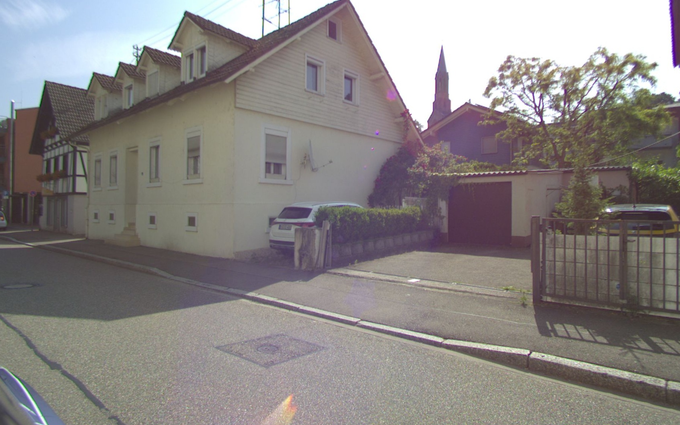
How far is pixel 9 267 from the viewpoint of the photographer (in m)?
11.2

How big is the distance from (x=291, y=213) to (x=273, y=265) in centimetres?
150

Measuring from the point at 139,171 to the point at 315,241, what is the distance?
33.7ft

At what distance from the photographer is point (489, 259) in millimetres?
10511

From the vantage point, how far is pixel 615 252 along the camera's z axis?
5.52 m

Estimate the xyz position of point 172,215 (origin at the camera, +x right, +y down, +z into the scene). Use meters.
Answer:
(-5.84, 0.10, 14.09)

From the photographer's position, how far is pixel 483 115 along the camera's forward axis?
94.1 ft

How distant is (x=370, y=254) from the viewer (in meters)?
11.0

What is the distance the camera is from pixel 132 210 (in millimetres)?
17475

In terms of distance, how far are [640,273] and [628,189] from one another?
12.2m

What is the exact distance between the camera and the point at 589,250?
583cm

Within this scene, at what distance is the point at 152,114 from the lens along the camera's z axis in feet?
50.5

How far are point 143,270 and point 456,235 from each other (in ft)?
33.5

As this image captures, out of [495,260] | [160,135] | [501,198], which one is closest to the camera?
[495,260]

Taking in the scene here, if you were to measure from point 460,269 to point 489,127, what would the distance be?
2213cm

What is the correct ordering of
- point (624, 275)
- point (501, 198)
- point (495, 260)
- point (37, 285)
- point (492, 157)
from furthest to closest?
point (492, 157)
point (501, 198)
point (495, 260)
point (37, 285)
point (624, 275)

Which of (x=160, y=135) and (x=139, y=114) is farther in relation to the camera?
(x=139, y=114)

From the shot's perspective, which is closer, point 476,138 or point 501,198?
point 501,198

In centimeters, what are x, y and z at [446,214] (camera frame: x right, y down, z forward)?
(390, 6, 1458)

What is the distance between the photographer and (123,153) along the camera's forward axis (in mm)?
17369

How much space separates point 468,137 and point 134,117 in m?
22.2

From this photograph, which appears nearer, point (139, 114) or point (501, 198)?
point (501, 198)

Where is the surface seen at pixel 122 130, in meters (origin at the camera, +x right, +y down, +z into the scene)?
(-9.46, -3.47, 17.49)
